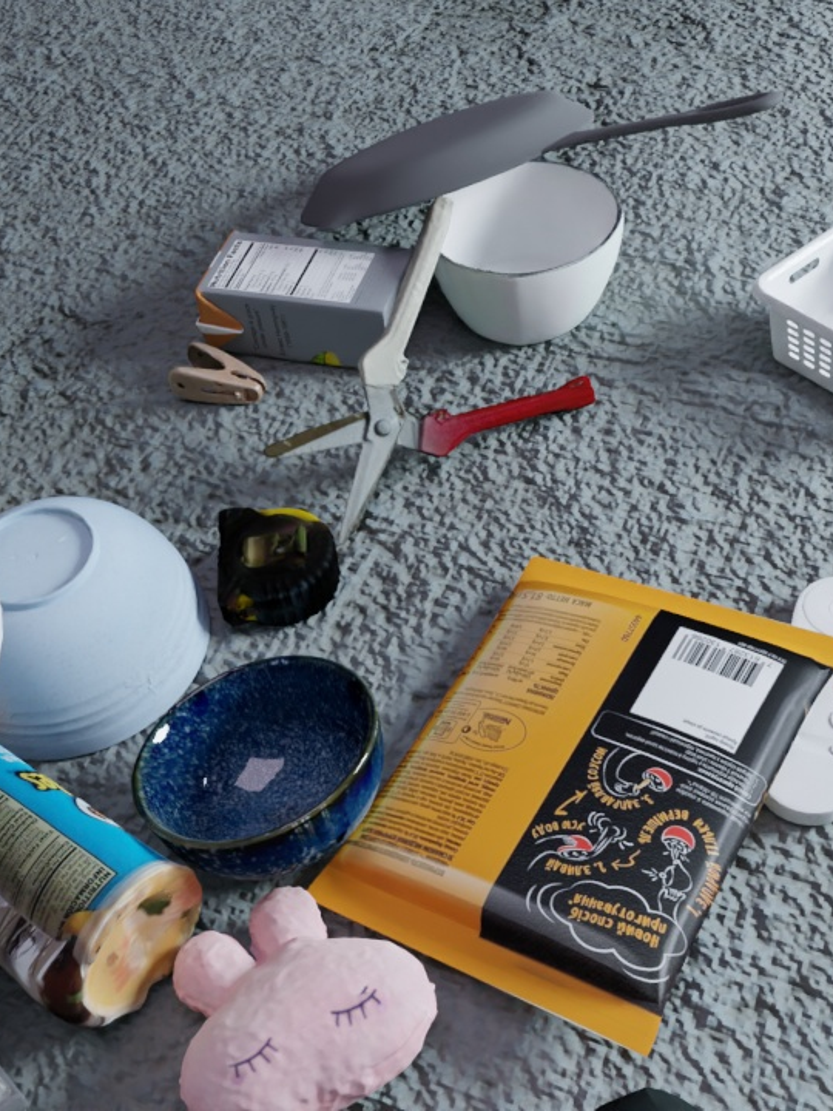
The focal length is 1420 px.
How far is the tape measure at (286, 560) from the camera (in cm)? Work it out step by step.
Edges: (217, 567), (339, 567)
Actual span ≈ 6.4 cm
Apparent span = 339 - 217 = 122 px
Distance from the camera = focal length * actual span / apparent span = 1420 * 6.4 / 122 = 74.5 cm
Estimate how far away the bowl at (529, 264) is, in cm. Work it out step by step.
Edges: (439, 253), (619, 253)
Actual span ≈ 10.8 cm
Apparent span = 619 - 439 = 180 px
Distance from the camera = focal length * actual span / apparent span = 1420 * 10.8 / 180 = 85.2 cm
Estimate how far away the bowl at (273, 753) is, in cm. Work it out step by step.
Edges: (132, 769), (383, 769)
Actual span ≈ 11.2 cm
Apparent span = 383 - 132 = 251 px
Distance from the camera = focal length * actual span / apparent span = 1420 * 11.2 / 251 = 63.4 cm
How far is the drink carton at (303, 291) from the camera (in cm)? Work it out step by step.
Edges: (198, 287), (393, 311)
Actual span ≈ 12.2 cm
Apparent span = sqrt((393 - 198)^2 + (311 - 287)^2) = 196 px
Distance from the camera = focal length * actual span / apparent span = 1420 * 12.2 / 196 = 88.4 cm
